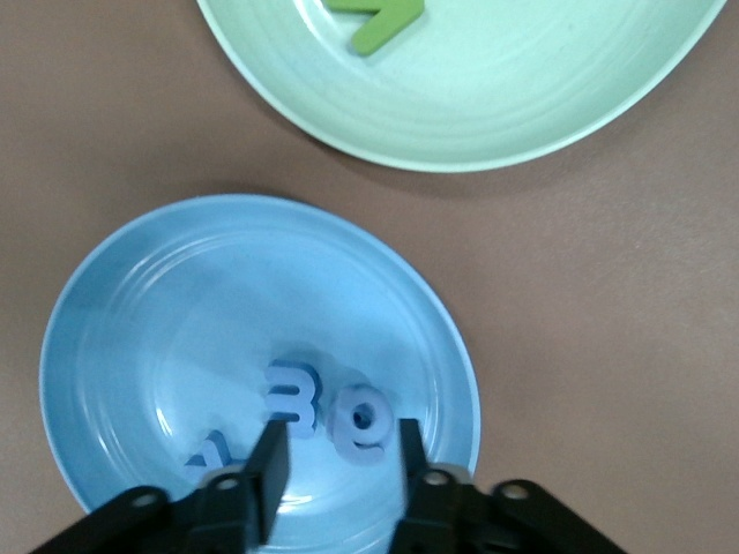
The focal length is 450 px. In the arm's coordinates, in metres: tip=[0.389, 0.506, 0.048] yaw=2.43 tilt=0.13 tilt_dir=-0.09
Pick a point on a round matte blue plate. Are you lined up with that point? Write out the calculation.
Round matte blue plate: at (127, 312)
Where the gripper would land: (358, 389)
Offset right in the picture ≈ -0.107 m
Offset up in the picture ≈ 0.036 m
Picture right, in the arm's axes = (cos(yaw), sin(yaw)) = (cos(2.43), sin(2.43)) = (-0.757, 0.653)
Picture up, in the arm's axes = (-sin(yaw), cos(yaw)) = (-0.653, -0.757)
Move = offset right × picture right + offset up × picture up = -0.107 × (-0.757, 0.653) + 0.036 × (-0.653, -0.757) = (0.057, -0.097) m
Goal = tip + move = (0.389, 0.506) + (0.057, -0.097) = (0.446, 0.409) m
Length of the move = √(0.057² + (-0.097)²) = 0.113 m
Lined up (within 0.02 m)? 0.113 ≥ 0.02, so no
